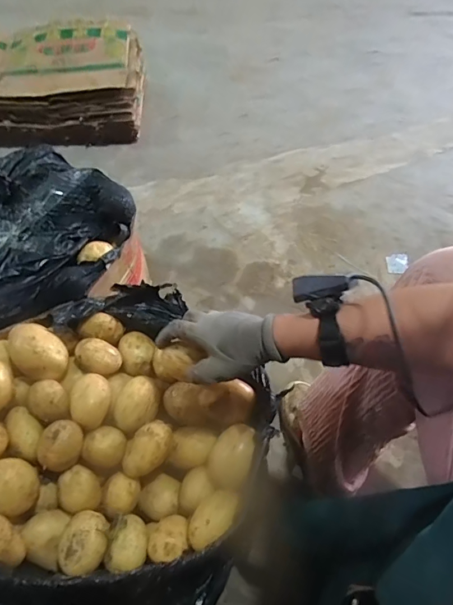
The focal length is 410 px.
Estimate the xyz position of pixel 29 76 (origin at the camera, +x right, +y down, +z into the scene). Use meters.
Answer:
(-0.641, -0.729, 1.475)

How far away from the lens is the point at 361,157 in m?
1.50

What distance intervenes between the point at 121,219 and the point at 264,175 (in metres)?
0.72

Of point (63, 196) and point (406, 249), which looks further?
point (406, 249)

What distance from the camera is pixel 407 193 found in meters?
1.37

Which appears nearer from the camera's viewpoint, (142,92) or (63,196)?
(63,196)

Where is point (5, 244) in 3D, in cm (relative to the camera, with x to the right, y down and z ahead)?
(-38.1, -9.6, 74.9)

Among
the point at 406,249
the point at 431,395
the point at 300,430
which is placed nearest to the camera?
the point at 431,395

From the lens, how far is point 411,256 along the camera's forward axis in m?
1.19

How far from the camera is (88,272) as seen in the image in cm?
73.3

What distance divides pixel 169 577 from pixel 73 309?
0.43m

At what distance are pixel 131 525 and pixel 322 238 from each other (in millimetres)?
928

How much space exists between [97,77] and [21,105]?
262mm

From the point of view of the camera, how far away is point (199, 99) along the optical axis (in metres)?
1.72

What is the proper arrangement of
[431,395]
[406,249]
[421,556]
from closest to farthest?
[421,556] < [431,395] < [406,249]

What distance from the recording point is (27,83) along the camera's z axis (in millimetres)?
1473

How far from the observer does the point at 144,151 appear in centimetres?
150.1

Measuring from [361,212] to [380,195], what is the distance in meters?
0.11

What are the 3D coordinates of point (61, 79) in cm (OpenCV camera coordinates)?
(-53.9, -72.1, 147.5)

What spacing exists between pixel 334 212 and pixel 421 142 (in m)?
0.58

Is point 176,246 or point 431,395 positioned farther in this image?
point 176,246

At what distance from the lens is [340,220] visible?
1.27 meters

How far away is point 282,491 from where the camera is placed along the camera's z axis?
72.5cm
